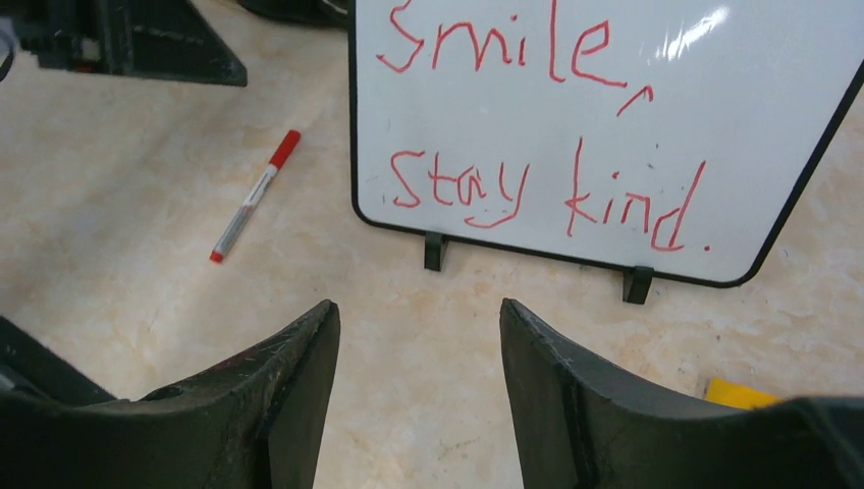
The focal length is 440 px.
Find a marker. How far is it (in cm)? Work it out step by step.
Position in the image: (292, 138)
Edges: (213, 261), (296, 132)
Apparent size = √((296 − 213)² + (261 − 132)²) = 153 px
Actual size ≈ 14.0 cm
Depth = focal length × actual size / apparent size = 440 × 14.0 / 153 = 40.3 cm
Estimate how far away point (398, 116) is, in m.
0.307
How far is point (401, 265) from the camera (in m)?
0.364
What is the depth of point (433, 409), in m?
0.318
